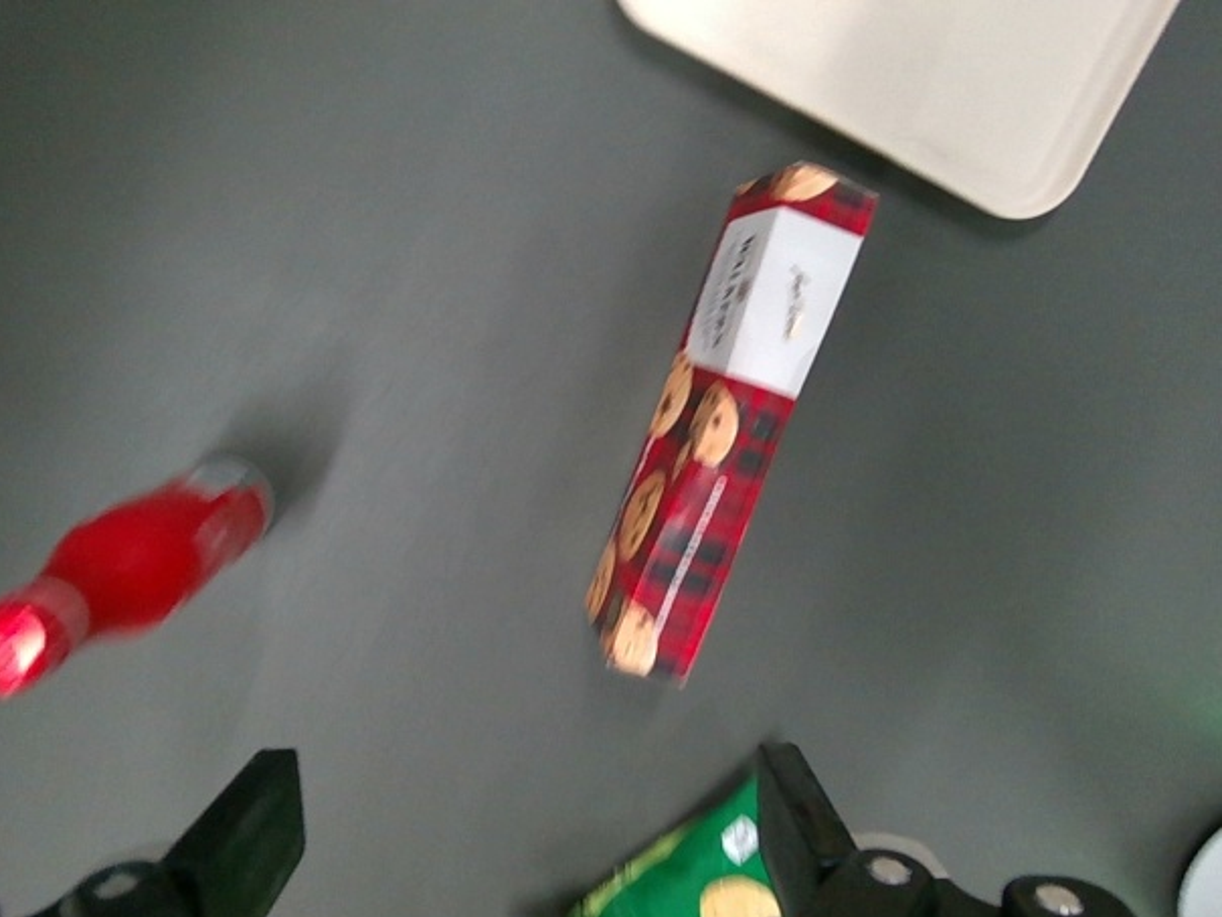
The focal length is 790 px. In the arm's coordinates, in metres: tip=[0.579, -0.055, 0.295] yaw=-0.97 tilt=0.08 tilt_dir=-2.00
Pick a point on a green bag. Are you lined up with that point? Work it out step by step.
Green bag: at (668, 905)
Spot straight below the gripper: (533, 485)
Offset right in the picture ≈ 0.069 m
Offset up in the picture ≈ -0.240 m
Picture right, in the arm's axes = (cos(yaw), sin(yaw)) = (cos(-0.97), sin(-0.97)) = (0.565, -0.825)
Picture up, in the arm's axes = (-sin(yaw), cos(yaw)) = (0.825, 0.565)
Move = offset right · picture right + offset up · picture up = 0.069 · (0.565, -0.825) + (-0.240) · (0.825, 0.565) = (-0.159, -0.193) m
New position = tip + move = (0.579, -0.055) + (-0.159, -0.193) = (0.420, -0.248) m
Length of the move = √((-0.159)² + (-0.193)²) = 0.250 m
Lined up (within 0.02 m)? 0.250 ≥ 0.02, so no
